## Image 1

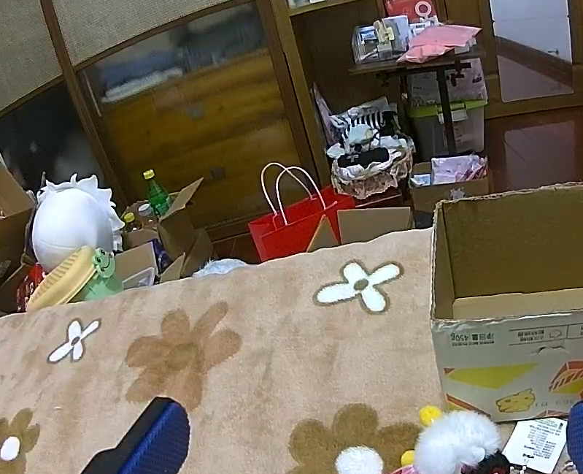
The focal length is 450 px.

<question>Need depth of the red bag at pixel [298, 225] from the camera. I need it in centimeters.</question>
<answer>97.0 centimetres.</answer>
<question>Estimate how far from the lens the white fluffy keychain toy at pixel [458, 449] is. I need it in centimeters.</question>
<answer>23.4 centimetres.</answer>
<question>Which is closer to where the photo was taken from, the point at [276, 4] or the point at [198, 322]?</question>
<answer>The point at [198, 322].</answer>
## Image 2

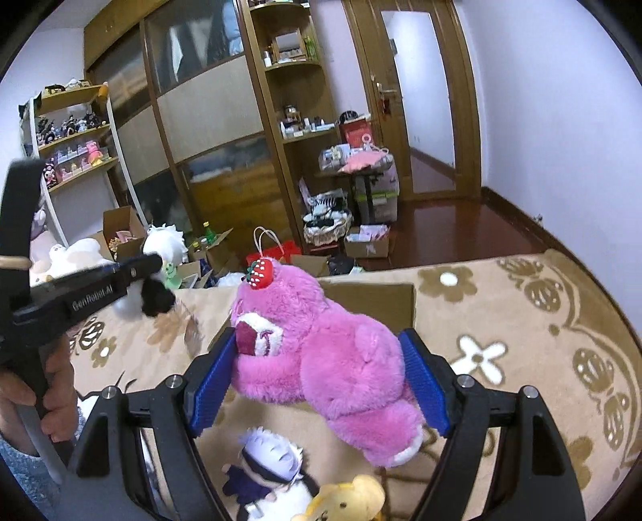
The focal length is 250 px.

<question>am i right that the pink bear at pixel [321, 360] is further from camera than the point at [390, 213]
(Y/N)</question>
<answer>N.</answer>
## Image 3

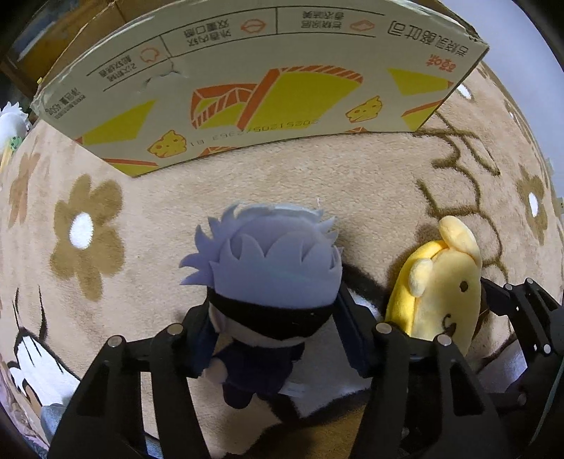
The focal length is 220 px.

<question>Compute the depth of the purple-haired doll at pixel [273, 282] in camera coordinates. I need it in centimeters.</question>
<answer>8.0 centimetres.</answer>
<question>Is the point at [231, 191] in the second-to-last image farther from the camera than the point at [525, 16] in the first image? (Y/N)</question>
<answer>N.</answer>
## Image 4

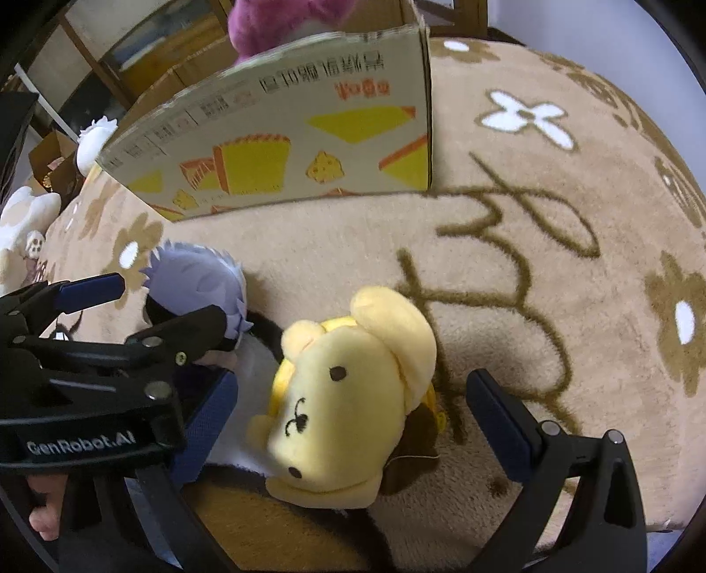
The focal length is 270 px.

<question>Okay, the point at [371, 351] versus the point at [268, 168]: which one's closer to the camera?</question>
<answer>The point at [371, 351].</answer>
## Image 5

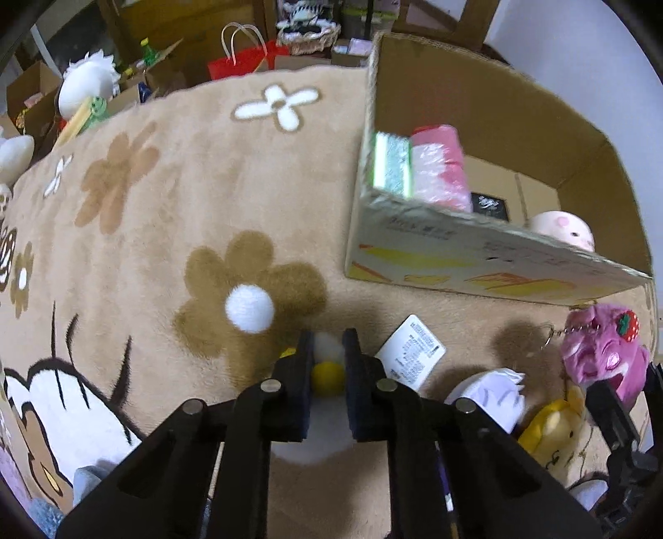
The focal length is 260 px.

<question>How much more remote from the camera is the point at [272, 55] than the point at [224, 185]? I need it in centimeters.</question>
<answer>32.0 centimetres.</answer>
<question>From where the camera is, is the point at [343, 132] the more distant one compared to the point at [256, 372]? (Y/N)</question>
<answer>Y.</answer>
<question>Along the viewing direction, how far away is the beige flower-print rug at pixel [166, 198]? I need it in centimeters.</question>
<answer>19.4 centimetres.</answer>
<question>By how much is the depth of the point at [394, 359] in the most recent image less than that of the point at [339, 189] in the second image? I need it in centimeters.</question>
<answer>138.9 centimetres.</answer>
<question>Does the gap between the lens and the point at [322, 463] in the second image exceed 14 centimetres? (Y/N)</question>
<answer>Y.</answer>
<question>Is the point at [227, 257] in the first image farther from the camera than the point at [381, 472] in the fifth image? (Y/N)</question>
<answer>Y.</answer>
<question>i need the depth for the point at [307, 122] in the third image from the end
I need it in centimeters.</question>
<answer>12.4 centimetres.</answer>
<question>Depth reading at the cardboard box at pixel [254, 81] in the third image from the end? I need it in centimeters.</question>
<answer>8.2 centimetres.</answer>
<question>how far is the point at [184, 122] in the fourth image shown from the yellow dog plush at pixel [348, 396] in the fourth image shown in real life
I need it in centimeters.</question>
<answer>16.2 centimetres.</answer>
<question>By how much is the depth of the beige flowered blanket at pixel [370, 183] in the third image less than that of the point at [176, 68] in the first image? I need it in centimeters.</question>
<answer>126.6 centimetres.</answer>
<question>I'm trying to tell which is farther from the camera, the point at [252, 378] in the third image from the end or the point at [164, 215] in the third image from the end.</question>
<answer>The point at [164, 215] in the third image from the end.</answer>
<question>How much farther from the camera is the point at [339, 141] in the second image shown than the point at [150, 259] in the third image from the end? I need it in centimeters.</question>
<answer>126.0 centimetres.</answer>
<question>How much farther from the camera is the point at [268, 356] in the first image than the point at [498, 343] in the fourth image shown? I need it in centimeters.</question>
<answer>29.7 centimetres.</answer>
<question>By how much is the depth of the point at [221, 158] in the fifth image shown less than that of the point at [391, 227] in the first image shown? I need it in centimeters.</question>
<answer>72.0 centimetres.</answer>
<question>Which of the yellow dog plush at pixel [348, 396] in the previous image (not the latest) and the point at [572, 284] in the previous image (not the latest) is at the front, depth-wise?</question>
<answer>The yellow dog plush at pixel [348, 396] in the previous image (not the latest).</answer>
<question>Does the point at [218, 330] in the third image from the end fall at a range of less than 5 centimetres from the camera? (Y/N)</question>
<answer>N.</answer>
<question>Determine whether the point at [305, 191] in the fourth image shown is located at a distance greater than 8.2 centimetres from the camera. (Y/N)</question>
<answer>Y.</answer>
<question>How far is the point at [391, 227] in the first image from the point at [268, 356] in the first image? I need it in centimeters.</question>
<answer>57.1 centimetres.</answer>
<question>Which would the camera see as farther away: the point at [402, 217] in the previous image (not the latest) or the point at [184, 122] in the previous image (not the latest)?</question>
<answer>The point at [402, 217] in the previous image (not the latest).</answer>
